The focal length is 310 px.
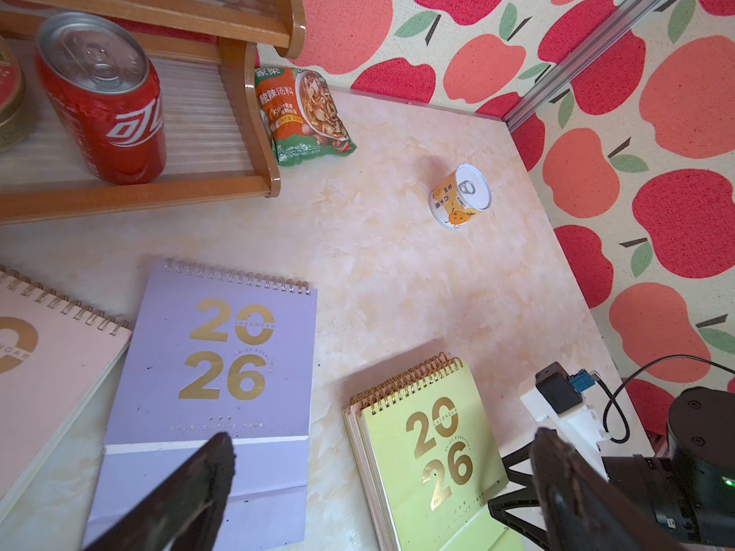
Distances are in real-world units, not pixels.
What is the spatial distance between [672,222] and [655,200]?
46 mm

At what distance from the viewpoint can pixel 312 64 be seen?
1.505ft

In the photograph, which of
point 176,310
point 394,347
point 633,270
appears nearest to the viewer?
point 176,310

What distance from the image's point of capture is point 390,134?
1.640 ft

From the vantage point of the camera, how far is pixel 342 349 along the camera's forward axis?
1.127 feet

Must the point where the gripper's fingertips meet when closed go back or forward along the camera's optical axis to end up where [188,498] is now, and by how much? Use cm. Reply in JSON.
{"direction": "back", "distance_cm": 1.9}

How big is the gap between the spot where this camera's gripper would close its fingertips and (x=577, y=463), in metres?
0.053

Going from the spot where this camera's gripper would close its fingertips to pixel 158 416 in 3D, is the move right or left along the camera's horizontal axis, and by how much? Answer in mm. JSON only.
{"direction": "left", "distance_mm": 163}

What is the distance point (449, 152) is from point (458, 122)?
0.097m

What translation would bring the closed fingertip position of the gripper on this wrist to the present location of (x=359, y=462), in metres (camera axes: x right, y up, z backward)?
(-0.011, -0.120, -0.206)

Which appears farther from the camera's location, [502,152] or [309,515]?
[502,152]

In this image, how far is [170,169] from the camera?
316 mm

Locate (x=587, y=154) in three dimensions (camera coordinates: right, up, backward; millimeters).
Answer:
(476, 246, -644)

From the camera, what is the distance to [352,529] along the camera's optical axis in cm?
29.1

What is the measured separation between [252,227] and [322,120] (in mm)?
168

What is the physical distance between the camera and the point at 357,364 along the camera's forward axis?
13.62 inches

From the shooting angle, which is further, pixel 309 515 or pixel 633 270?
pixel 633 270

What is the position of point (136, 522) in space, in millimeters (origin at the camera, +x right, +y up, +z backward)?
(-47, -47, -65)

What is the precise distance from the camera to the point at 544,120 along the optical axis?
70.7 cm

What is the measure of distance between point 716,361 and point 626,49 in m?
0.563

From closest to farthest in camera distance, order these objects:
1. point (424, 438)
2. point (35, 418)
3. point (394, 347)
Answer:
point (35, 418) < point (424, 438) < point (394, 347)

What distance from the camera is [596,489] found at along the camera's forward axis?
68mm

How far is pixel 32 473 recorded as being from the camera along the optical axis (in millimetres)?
213

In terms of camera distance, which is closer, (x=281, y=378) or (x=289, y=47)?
(x=289, y=47)

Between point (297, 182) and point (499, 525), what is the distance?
424mm

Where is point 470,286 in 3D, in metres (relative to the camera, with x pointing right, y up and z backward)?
(0.161, -0.015, -0.474)

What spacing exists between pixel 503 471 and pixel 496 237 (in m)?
0.352
